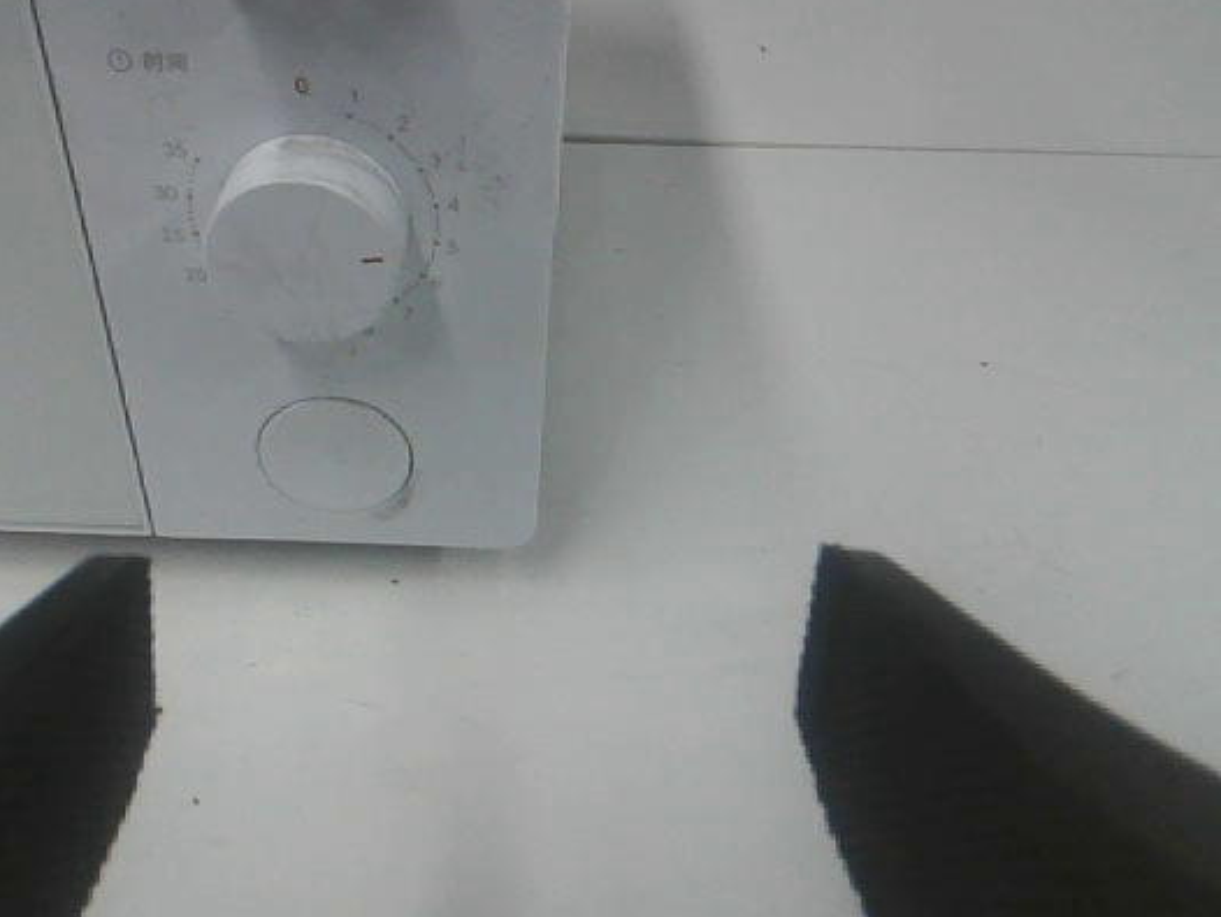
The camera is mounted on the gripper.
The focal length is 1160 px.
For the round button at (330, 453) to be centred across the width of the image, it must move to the right.
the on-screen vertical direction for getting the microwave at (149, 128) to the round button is down
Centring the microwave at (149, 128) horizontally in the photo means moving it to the right.
